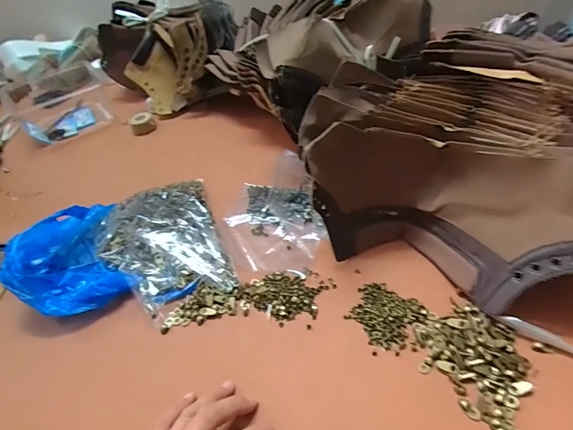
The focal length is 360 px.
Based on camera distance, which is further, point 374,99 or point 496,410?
point 374,99

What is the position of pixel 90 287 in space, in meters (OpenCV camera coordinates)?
(-0.224, 0.083, 0.414)

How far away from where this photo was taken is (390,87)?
0.403m

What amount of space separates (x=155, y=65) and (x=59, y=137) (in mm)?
258

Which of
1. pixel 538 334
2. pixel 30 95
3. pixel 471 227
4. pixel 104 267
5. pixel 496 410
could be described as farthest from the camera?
pixel 30 95

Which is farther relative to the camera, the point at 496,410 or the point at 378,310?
the point at 378,310

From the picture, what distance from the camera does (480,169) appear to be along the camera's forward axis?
1.163 ft

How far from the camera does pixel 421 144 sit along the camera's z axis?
0.372 metres

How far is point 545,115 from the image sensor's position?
33.3 cm

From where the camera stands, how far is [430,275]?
0.389 metres

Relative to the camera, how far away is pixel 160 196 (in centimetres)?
50.6

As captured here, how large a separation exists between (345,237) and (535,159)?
19.9cm

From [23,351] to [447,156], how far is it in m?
1.133

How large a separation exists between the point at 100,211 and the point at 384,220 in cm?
40.7

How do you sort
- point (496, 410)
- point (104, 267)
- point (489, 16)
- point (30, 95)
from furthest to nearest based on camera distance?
point (30, 95) > point (489, 16) > point (104, 267) > point (496, 410)

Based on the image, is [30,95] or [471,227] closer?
[471,227]

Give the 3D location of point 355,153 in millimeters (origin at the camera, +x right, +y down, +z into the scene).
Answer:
(73, -65, 373)

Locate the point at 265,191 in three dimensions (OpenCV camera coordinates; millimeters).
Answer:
(-31, -34, 519)

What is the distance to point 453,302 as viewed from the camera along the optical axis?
0.363 metres

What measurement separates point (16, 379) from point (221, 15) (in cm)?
107.8

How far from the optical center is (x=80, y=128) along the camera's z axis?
0.803 m

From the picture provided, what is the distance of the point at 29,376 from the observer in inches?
39.52

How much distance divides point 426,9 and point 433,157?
0.338m
